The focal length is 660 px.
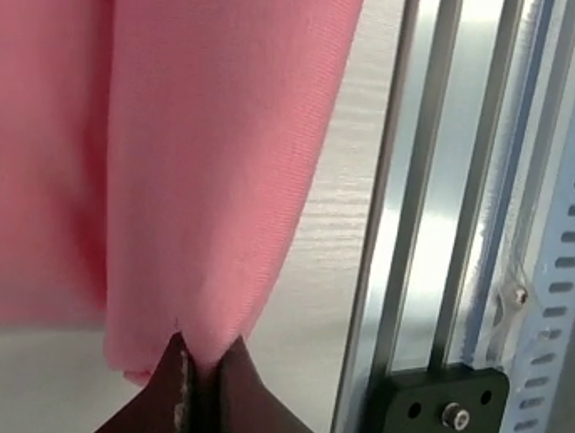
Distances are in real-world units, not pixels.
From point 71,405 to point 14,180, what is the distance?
0.212ft

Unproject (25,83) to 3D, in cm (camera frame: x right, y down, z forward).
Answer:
(-6.1, -3.1, 15.1)

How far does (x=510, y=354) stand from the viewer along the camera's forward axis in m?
0.282

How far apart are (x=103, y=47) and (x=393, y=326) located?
14.2 centimetres

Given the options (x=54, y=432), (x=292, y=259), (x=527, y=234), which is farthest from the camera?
(x=527, y=234)

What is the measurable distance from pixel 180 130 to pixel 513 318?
185mm

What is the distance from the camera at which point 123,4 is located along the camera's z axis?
0.152 m

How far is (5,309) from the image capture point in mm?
158

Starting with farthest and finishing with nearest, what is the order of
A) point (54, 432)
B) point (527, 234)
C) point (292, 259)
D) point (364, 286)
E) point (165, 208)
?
point (527, 234)
point (364, 286)
point (292, 259)
point (54, 432)
point (165, 208)

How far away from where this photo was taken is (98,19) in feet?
0.520

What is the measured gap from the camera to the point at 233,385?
0.363 ft

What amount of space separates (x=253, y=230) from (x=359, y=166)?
8.7 cm

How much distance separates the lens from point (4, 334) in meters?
0.159

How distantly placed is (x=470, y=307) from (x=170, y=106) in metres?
0.163

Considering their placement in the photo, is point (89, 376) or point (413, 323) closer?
point (89, 376)

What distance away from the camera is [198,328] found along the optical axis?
134 mm

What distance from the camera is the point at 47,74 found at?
0.153 meters

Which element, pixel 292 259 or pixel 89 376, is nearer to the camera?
pixel 89 376

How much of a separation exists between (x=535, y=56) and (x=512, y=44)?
1.3cm

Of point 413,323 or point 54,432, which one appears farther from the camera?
point 413,323

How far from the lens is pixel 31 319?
16.2 cm

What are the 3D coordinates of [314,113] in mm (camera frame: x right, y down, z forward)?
(5, -21, 141)

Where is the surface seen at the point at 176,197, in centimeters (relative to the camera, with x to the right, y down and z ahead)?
(-2.4, -0.4, 14.4)
